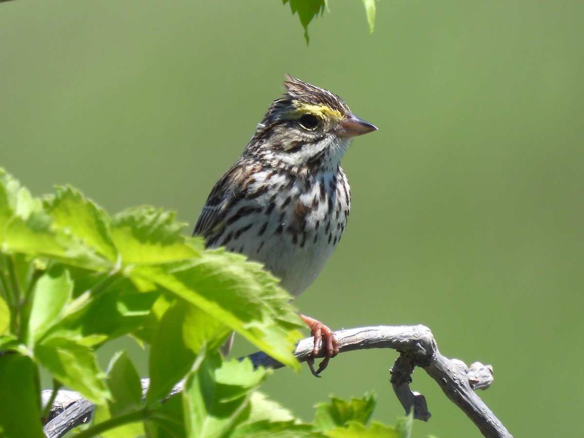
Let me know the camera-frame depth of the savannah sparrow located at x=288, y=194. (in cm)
roughly 38.0 cm
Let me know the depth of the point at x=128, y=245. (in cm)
roughly 19.3 cm
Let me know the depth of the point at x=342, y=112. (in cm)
roughly 39.2 cm
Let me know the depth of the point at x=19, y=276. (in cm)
roughly 19.5 cm
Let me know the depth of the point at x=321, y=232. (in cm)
roughly 37.9 cm
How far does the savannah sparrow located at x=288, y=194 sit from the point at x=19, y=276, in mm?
roughly 191 mm
